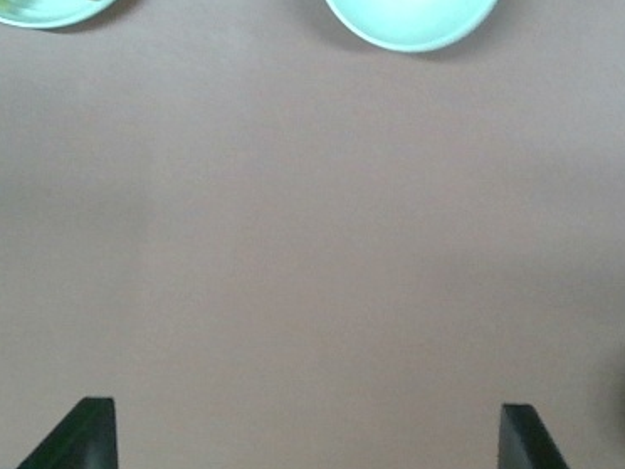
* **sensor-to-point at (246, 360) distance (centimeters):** 59.2
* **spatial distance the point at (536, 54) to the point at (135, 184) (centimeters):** 34.9
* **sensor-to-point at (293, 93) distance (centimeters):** 52.9
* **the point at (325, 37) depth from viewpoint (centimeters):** 51.5
